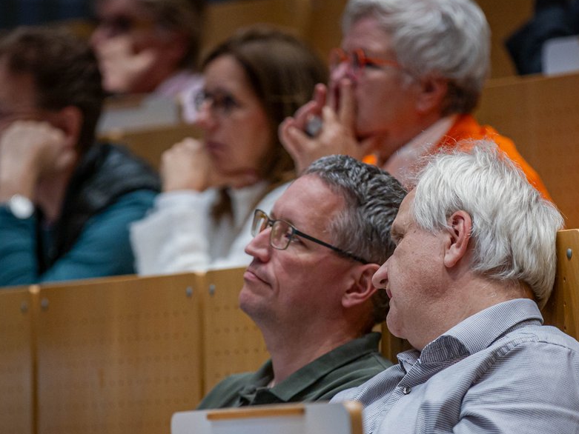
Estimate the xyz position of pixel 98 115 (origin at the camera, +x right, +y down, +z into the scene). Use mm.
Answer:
(-544, -288, 7028)

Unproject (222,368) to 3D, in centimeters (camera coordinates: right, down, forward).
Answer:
(-14, 32, 527)

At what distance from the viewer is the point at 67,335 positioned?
571 cm

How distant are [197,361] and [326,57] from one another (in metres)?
3.05

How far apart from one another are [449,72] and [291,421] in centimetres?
258

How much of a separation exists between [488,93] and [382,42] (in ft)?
1.16

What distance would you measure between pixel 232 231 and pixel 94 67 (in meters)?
1.17

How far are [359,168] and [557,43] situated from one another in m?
1.29

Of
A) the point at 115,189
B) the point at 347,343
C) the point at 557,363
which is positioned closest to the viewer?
the point at 557,363

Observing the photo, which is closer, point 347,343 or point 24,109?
point 347,343

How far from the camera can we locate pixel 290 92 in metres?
6.12

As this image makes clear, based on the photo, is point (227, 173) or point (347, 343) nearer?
point (347, 343)

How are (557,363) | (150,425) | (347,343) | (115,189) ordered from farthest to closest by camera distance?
(115,189)
(150,425)
(347,343)
(557,363)

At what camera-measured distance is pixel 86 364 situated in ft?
18.5

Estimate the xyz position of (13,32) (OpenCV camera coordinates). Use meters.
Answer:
(-0.79, -0.53, 7.07)

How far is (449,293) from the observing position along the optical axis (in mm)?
4014

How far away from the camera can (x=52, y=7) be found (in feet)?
35.9

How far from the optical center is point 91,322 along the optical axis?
18.5 ft

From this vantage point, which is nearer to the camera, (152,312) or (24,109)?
(152,312)

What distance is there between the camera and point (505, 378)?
3608 mm

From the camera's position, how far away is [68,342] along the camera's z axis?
570 cm

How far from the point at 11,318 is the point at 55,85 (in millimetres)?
1200

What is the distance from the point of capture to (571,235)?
4.17 metres
